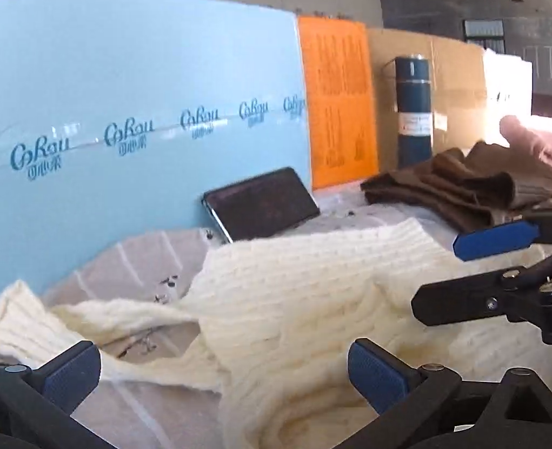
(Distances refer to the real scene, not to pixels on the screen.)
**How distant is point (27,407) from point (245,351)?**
~16.2 centimeters

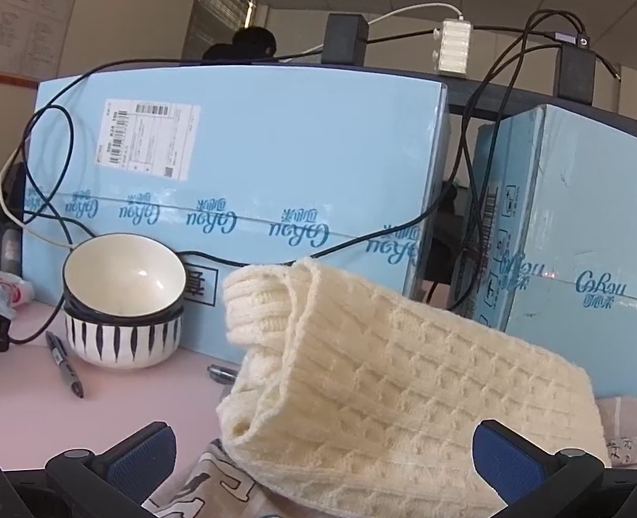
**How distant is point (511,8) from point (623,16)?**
~92.5 centimeters

